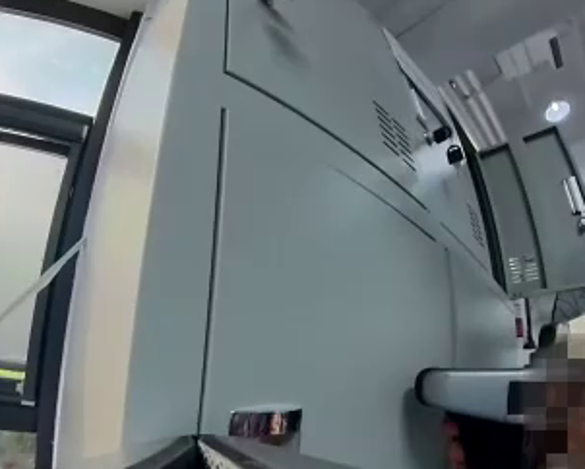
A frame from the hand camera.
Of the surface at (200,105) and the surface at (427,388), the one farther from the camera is the surface at (427,388).
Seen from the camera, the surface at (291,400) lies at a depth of 0.13 m.
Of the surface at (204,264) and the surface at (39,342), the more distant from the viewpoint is the surface at (39,342).
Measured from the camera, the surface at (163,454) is 0.07 m away.
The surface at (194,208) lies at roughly 0.12 m from the camera.
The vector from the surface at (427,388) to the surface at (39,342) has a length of 0.79 m.
